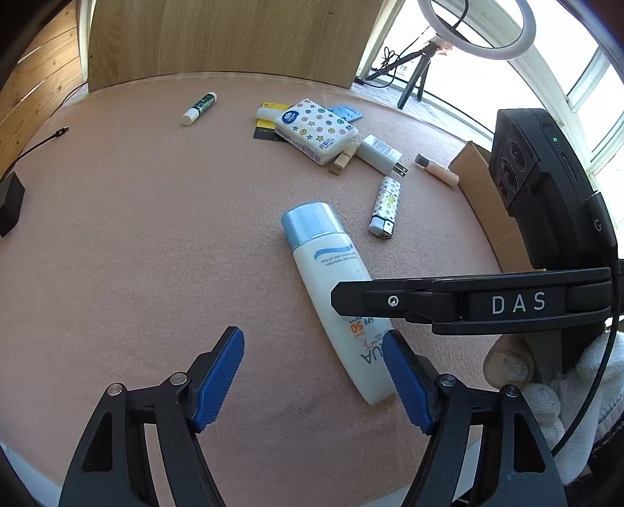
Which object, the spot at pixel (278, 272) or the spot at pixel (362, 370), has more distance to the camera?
The spot at pixel (278, 272)
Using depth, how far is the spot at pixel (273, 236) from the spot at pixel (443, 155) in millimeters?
About 359 mm
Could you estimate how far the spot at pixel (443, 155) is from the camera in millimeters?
About 351 mm
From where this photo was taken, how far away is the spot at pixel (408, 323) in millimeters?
About 180 mm
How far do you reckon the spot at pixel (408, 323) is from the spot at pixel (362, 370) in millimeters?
About 67 mm
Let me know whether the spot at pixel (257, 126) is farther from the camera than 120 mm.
Yes
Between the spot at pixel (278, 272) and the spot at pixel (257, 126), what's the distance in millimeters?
About 185 mm
